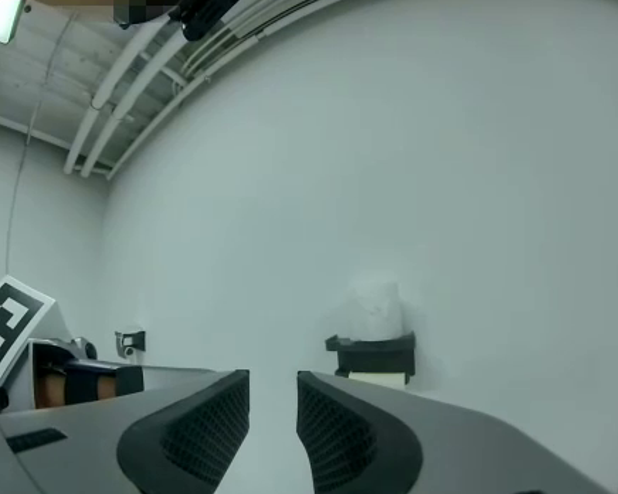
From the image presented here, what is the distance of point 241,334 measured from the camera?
58.1 cm

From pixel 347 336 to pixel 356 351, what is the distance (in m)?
0.08

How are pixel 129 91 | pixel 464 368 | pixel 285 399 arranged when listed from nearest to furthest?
pixel 464 368
pixel 285 399
pixel 129 91

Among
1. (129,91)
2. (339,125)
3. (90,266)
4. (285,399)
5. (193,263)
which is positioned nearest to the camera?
(285,399)

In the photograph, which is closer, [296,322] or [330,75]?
[296,322]

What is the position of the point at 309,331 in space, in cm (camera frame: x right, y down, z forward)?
(0.5, 20.9, 50.2)

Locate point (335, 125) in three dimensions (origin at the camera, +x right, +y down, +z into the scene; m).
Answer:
(0.086, -0.372, 0.617)

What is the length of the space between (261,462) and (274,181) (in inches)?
34.47

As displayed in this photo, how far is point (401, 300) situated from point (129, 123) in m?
2.19

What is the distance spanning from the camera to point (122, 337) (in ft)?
2.43

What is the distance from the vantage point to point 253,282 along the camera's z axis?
0.61 metres

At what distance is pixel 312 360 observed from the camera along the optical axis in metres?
0.48

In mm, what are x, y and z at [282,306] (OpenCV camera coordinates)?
(-68, 158, 549)

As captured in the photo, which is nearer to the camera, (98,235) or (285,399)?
(285,399)

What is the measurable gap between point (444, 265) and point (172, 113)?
1.84 metres

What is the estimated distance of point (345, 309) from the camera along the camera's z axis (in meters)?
0.48

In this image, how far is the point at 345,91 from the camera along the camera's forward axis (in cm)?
63.6

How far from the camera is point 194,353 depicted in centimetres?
64.6

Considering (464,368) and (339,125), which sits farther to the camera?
(339,125)

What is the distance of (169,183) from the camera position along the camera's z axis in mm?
981

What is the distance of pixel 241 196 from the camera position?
709 millimetres

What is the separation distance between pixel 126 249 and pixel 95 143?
1.00 metres

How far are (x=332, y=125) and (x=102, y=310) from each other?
1.92m
